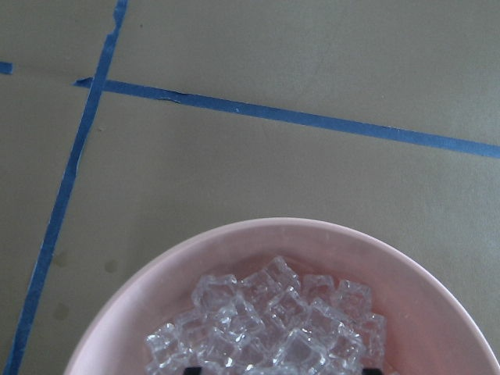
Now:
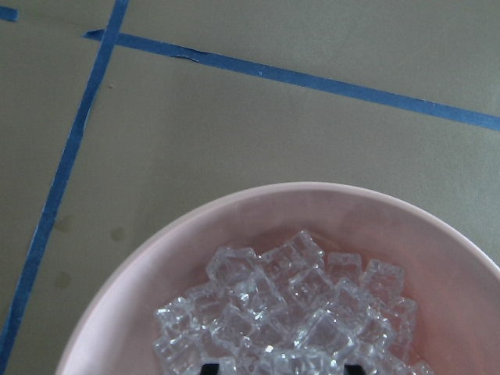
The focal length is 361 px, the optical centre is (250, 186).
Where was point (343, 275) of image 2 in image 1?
[316, 295]
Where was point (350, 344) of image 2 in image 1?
[322, 361]
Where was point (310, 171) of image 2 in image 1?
[287, 198]
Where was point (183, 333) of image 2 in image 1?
[172, 357]
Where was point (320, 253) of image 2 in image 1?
[295, 276]
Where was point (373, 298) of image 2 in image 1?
[344, 315]
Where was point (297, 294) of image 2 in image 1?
[275, 315]
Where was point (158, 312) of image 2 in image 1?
[148, 338]
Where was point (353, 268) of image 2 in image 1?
[325, 288]
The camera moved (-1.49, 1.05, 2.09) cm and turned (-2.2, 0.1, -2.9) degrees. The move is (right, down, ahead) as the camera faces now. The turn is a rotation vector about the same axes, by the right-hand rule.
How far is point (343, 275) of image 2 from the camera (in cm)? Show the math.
In image 1: (316, 295)
Lens distortion: small
Without the rotation = (316, 295) rotated by (2.2, -0.1, 2.9) degrees = (309, 283)
Disparity in x = 309 - 343 = -34 px
Pixels from centre = 309 - 250 = 59 px
Depth = (focal length * move right - pixels from centre * move ahead) / disparity = (361 * (-1.49) - 59 * 2.09) / (-34) = (-537.89 - 123.31) / (-34) = -661.2 / (-34) = 19.4 cm
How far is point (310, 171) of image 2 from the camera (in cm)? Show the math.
In image 1: (287, 198)
Lens distortion: small
Without the rotation = (287, 198) rotated by (2.2, -0.1, 2.9) degrees = (286, 186)
Disparity in x = 286 - 310 = -24 px
Pixels from centre = 286 - 250 = 36 px
Depth = (focal length * move right - pixels from centre * move ahead) / disparity = (361 * (-1.49) - 36 * 2.09) / (-24) = (-537.89 - 75.24) / (-24) = -613.13 / (-24) = 25.5 cm
